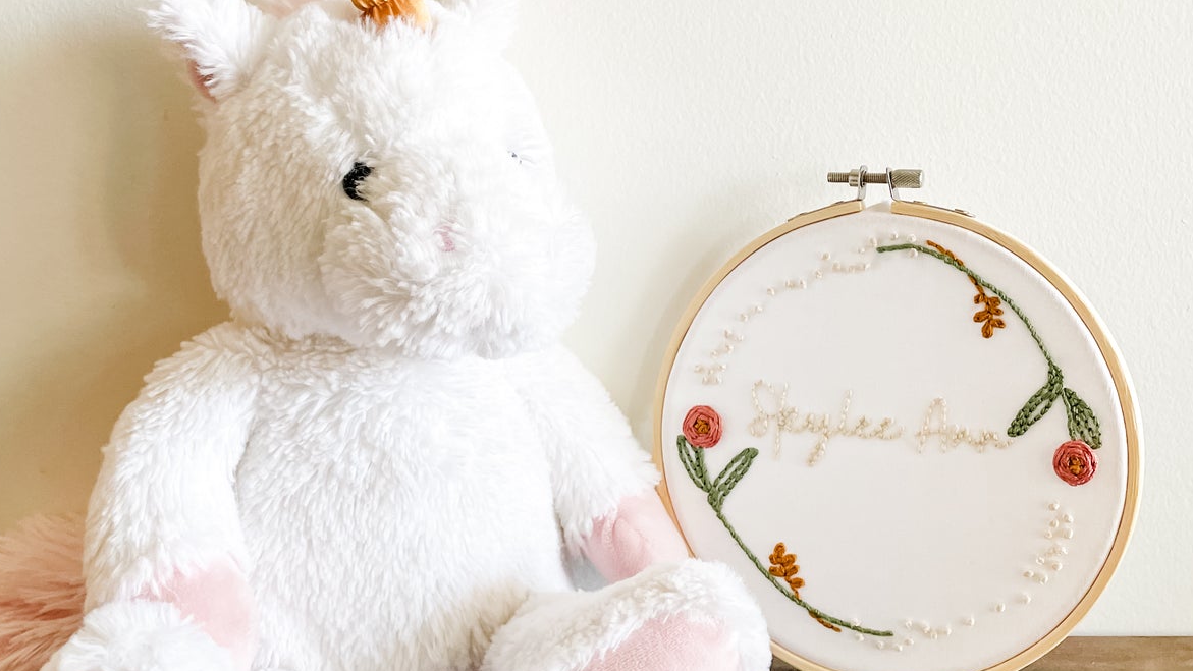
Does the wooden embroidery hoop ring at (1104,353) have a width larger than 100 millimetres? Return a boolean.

True

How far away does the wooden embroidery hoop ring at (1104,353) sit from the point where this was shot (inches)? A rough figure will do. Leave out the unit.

22

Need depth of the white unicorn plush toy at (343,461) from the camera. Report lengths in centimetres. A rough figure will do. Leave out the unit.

54

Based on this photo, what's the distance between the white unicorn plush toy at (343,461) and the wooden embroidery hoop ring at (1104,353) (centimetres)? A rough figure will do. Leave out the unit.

24

